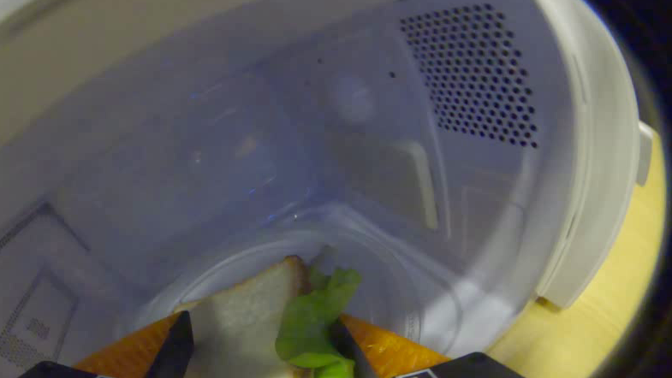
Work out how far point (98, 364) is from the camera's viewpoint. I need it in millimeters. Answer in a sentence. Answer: Point (98, 364) appears at a camera distance of 55 millimetres.
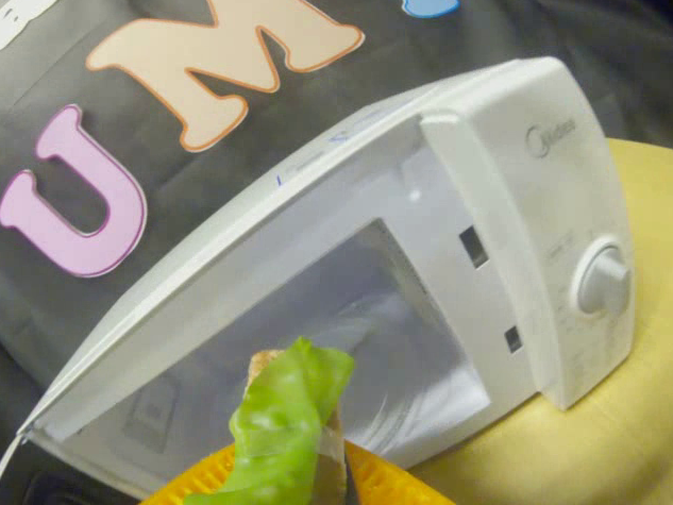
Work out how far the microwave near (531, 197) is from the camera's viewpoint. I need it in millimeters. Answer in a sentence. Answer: The microwave near (531, 197) appears at a camera distance of 126 millimetres.
